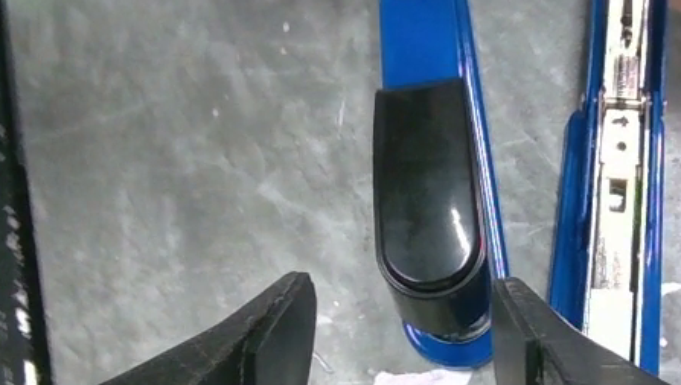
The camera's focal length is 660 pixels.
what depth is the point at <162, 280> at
Around 0.249 metres
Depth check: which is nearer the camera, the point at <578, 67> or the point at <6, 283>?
The point at <578, 67>
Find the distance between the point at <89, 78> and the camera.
Around 0.291 metres
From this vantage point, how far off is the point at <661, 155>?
Around 0.199 metres
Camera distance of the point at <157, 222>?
Around 0.258 metres
